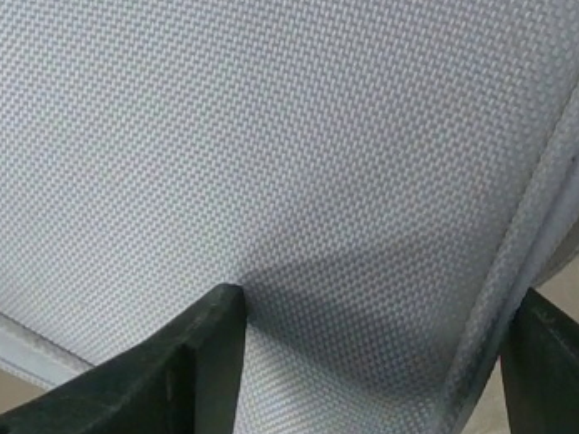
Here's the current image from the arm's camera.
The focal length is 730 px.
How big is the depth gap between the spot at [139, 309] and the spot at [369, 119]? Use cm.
3.7 cm

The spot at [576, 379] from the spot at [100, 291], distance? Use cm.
10.9 cm

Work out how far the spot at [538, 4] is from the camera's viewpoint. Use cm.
10.7 cm

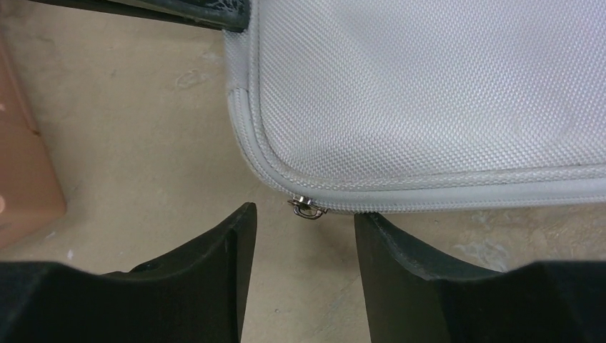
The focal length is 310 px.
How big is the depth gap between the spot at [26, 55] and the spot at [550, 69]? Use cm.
13.4 cm

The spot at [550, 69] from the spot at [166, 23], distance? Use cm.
24.9 cm

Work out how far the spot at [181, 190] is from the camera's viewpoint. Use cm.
21.6 cm

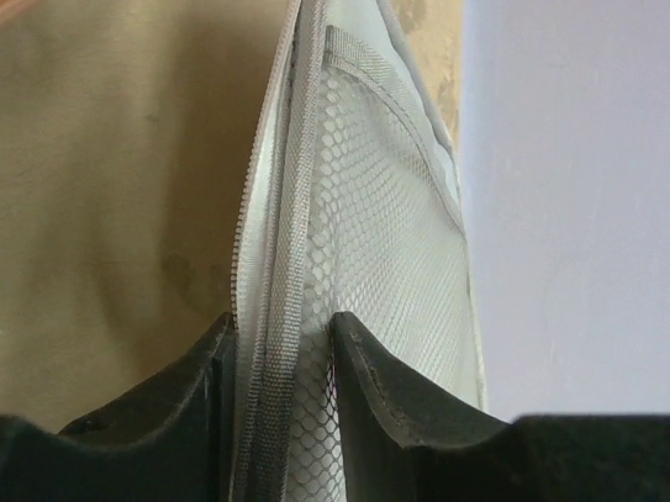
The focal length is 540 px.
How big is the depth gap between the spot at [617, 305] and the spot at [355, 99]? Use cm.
32.5 cm

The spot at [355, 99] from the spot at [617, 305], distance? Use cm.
41.4 cm

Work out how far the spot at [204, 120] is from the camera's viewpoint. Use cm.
21.7 cm

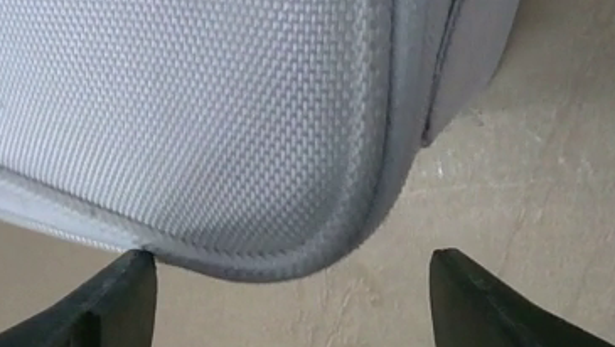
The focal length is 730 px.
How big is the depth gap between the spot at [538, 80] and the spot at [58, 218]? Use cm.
3.4 cm

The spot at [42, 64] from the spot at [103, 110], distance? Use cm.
1.6 cm

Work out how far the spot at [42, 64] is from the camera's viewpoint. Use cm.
13.9 cm

